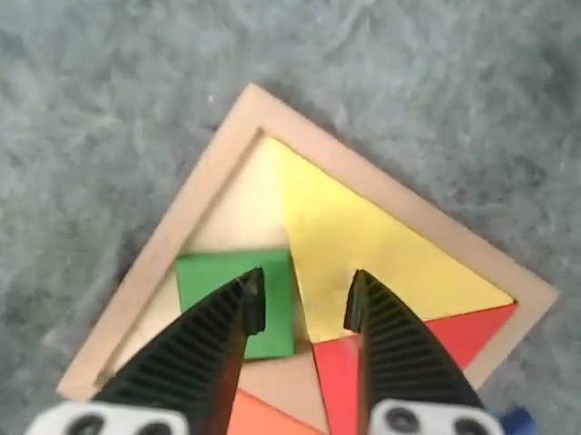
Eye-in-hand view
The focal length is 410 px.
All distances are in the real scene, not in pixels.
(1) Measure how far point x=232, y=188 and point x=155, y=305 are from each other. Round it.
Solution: Straight line: 5 cm.
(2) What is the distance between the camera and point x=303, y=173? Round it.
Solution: About 12 cm.
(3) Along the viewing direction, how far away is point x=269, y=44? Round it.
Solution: It's 12 cm away.
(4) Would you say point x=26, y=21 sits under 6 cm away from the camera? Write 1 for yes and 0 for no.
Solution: 0
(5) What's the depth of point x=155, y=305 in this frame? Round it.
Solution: The camera is 14 cm from point x=155, y=305.
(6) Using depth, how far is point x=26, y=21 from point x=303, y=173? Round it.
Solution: Around 9 cm.
